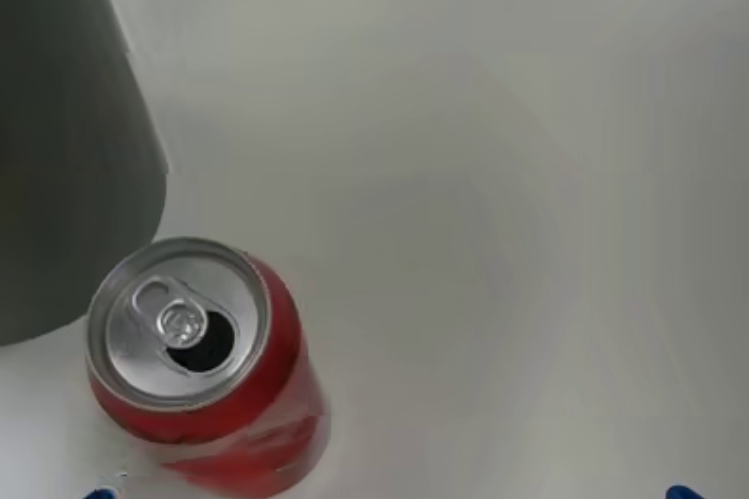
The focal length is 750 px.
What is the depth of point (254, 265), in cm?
22.2
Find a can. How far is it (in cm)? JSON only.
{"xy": [218, 367], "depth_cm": 21.1}
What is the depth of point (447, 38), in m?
0.422
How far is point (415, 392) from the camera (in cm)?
33.4
